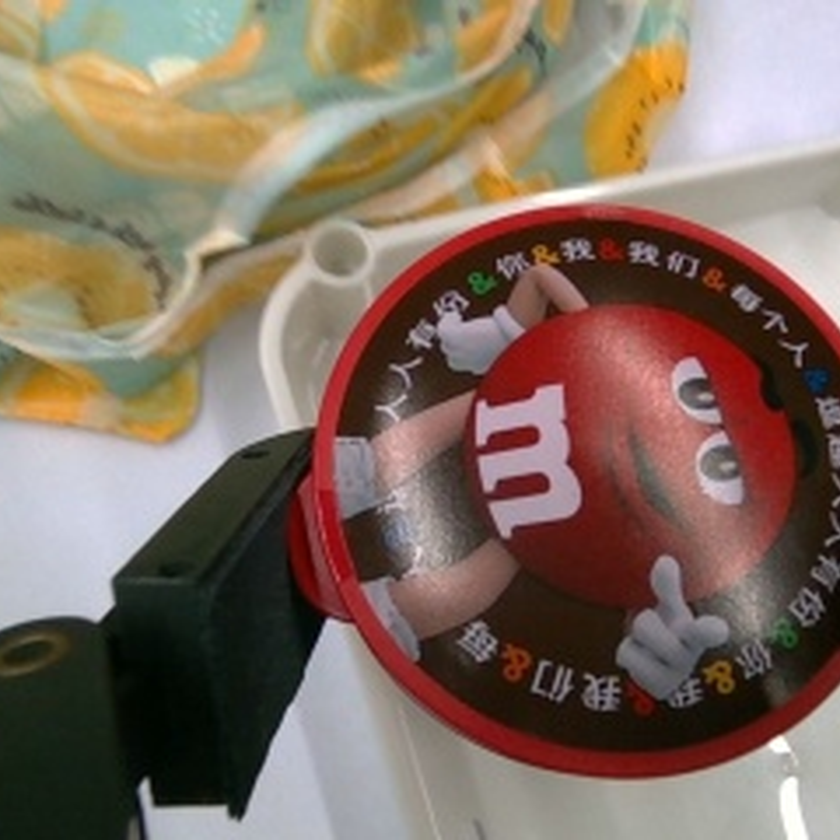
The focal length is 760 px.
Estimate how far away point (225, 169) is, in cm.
15.2
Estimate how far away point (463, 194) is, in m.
0.197
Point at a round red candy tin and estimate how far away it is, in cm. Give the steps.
Position in the image: (603, 481)
Edge pixels: (396, 282), (817, 703)
Size in pixels = sqrt((817 - 396)^2 + (703 - 282)^2) = 595 px
True size ≈ 6.5 cm
Distance = focal length * true size / size in pixels = 760 * 6.5 / 595 = 8.3 cm
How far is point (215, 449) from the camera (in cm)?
19.9
